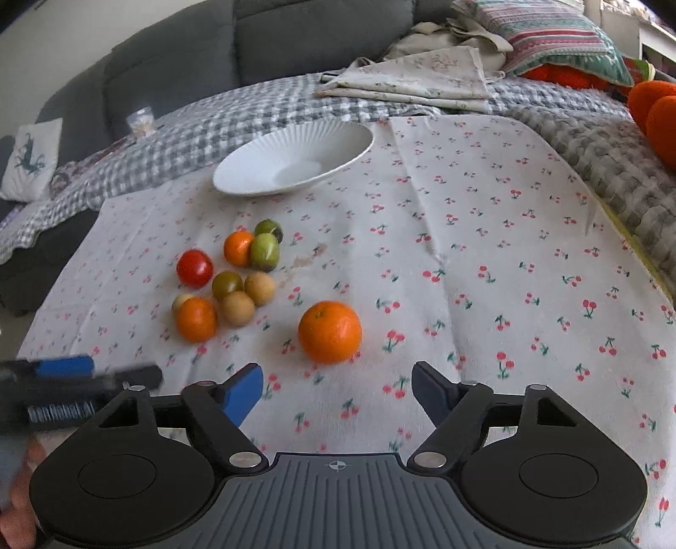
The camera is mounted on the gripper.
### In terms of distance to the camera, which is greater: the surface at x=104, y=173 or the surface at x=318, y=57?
The surface at x=318, y=57 is further.

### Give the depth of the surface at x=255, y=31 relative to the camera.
It's 720 mm away.

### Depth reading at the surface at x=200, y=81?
The depth is 797 mm.

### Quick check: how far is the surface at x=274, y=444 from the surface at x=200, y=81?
1088 mm

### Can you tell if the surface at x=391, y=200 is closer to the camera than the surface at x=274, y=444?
nope

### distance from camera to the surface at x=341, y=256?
Looks like 272 mm.

